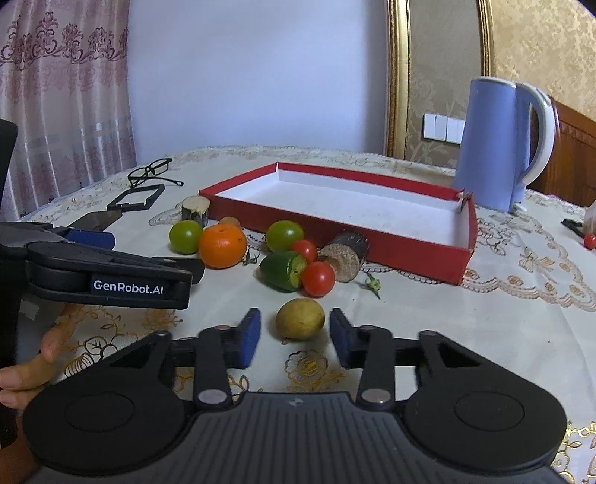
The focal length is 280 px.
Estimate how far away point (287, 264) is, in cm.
20.7
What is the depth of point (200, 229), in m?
0.268
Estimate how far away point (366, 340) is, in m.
0.094
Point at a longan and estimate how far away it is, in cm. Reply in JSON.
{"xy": [300, 319], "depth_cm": 16.3}
